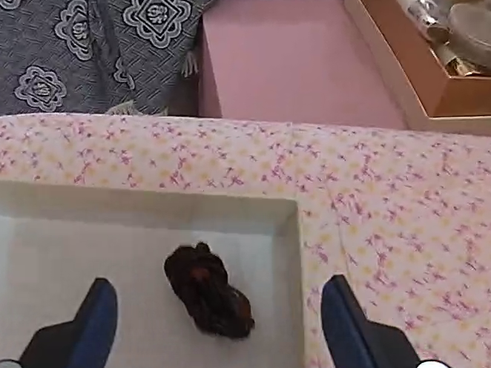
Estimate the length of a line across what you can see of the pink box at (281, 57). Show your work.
Actual size ≈ 18.1 cm
Endpoints: (203, 53), (374, 63)
Size in pixels = √((374 - 203)² + (63 - 53)²) = 171 px
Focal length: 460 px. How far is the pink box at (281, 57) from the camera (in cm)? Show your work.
Distance = focal length · actual size / size in pixels = 460 · 18.1 / 171 = 48.7 cm
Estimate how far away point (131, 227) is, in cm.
22.9
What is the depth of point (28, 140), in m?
0.268
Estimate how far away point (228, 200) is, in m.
0.211
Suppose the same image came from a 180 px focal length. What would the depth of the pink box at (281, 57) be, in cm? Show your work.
Distance = focal length · actual size / size in pixels = 180 · 18.1 / 171 = 19.1 cm
